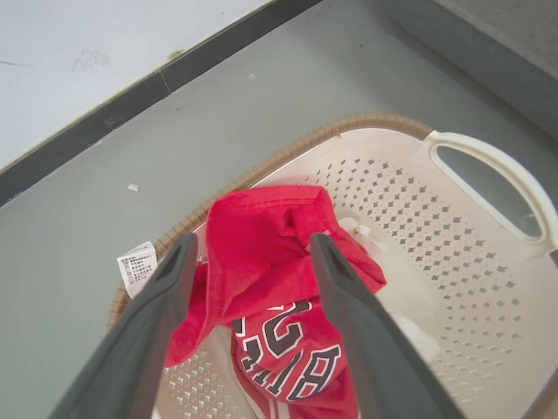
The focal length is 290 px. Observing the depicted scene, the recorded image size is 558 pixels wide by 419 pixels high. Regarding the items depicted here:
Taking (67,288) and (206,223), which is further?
(67,288)

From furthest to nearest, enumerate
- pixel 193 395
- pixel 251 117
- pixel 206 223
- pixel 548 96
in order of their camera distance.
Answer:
1. pixel 251 117
2. pixel 548 96
3. pixel 193 395
4. pixel 206 223

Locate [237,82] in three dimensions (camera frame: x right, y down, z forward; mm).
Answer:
(-66, -202, 446)

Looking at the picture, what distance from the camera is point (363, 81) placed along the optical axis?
1.446ft

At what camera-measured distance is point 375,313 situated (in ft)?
0.230

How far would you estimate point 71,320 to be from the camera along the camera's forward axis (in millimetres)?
322

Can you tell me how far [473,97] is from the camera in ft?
1.378

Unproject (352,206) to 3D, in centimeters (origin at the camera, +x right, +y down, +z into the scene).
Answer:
(8.3, -0.2, 32.6)

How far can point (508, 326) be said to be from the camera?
0.718 feet

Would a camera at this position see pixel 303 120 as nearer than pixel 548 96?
No

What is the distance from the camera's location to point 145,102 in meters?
0.421

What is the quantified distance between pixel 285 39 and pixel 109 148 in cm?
34.1

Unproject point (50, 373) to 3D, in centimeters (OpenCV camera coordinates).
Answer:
(-26.4, 19.1, 30.2)

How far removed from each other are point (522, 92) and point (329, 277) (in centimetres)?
38.4

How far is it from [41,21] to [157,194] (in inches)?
8.97

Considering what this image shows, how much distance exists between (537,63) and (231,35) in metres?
0.388

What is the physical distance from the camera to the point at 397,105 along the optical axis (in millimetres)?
423

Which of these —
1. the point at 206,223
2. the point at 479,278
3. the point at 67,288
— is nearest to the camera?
the point at 206,223

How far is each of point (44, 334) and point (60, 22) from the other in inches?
14.16

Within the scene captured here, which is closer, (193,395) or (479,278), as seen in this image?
(193,395)

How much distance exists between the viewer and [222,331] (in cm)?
30.4

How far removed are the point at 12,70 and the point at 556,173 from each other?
2.214 ft

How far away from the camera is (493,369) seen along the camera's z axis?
206 millimetres
